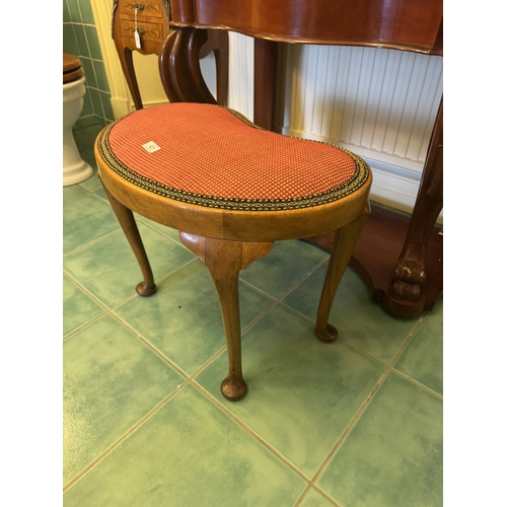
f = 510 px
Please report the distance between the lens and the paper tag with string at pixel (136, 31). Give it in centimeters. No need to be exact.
151 cm
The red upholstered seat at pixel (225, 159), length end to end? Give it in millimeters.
471 mm
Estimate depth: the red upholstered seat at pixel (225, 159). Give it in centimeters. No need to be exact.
88 cm
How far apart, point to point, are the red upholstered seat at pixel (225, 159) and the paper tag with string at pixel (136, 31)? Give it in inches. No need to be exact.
34 in
